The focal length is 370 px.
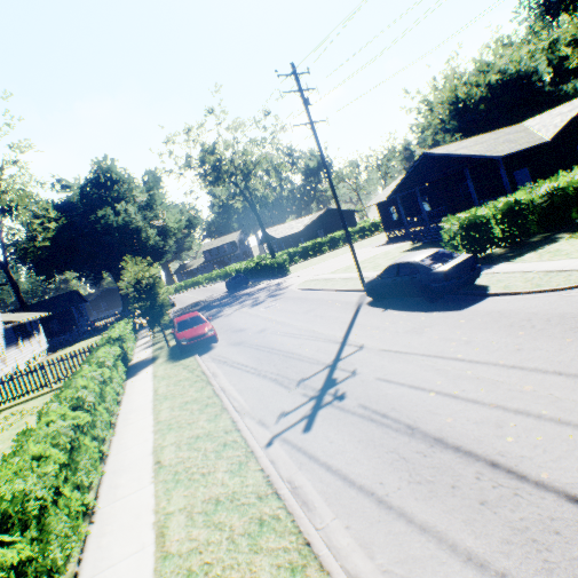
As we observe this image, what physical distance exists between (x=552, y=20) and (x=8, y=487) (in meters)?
55.3

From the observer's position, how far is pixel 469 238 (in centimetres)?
1713

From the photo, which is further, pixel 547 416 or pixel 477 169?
pixel 477 169

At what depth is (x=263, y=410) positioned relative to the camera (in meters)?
9.26

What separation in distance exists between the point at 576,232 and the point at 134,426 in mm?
19144

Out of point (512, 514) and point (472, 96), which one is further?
point (472, 96)

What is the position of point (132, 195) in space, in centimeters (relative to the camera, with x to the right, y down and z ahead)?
(-2914, -1746, 6499)

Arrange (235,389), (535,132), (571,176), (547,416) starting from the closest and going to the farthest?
(547,416), (235,389), (571,176), (535,132)

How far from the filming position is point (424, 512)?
495 cm

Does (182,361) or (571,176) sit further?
(571,176)

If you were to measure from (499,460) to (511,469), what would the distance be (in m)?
0.22

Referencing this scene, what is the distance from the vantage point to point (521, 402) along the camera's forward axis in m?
6.47

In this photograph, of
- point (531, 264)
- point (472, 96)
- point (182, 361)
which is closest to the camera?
point (531, 264)

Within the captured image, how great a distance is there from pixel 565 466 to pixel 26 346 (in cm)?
4190

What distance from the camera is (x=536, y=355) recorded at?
25.4 feet

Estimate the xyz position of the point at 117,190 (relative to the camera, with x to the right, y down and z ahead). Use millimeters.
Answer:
(-30975, -17776, 62902)

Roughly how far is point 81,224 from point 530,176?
193 ft

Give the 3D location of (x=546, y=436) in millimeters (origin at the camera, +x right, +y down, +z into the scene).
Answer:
(3595, 2048, 5557)

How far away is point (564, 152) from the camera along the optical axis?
2521 cm

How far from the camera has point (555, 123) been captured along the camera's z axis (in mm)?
25632

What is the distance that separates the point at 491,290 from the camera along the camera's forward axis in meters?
12.4

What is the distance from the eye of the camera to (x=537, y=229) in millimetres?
18528

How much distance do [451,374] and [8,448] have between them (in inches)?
570
